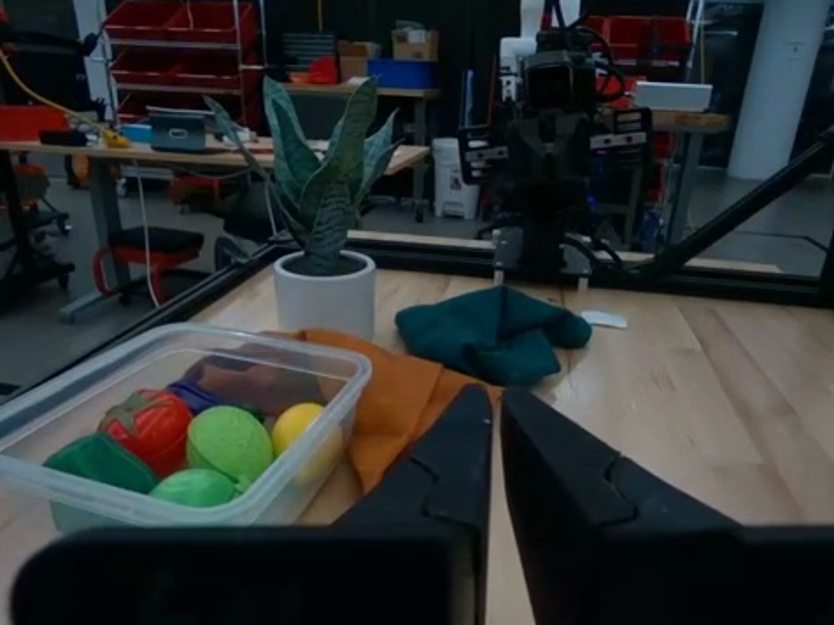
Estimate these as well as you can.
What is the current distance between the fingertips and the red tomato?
The red tomato is 29.8 centimetres away.

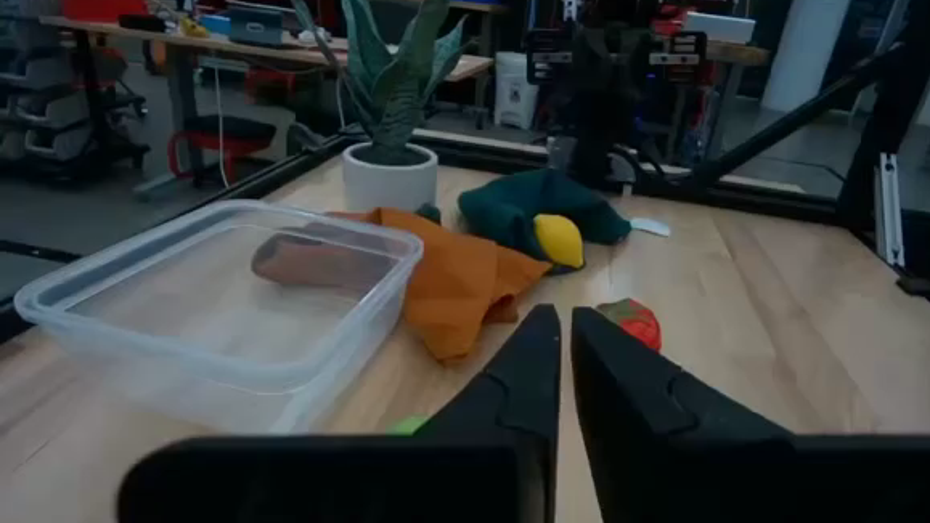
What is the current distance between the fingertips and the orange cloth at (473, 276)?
The orange cloth is 26.4 centimetres away.

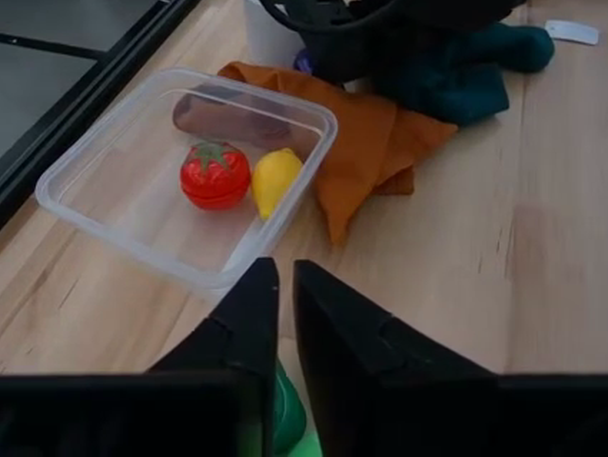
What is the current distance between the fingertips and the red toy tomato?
The red toy tomato is 23.7 centimetres away.

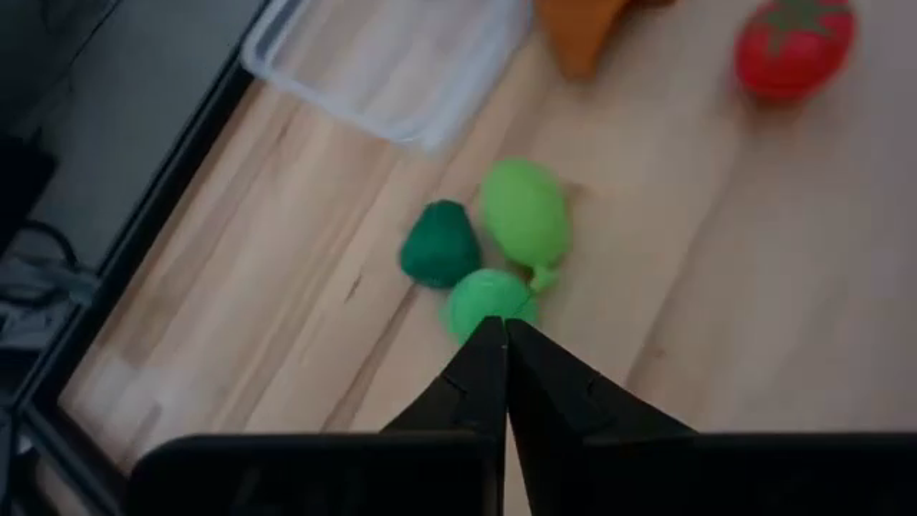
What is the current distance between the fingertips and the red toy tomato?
The red toy tomato is 24.2 centimetres away.

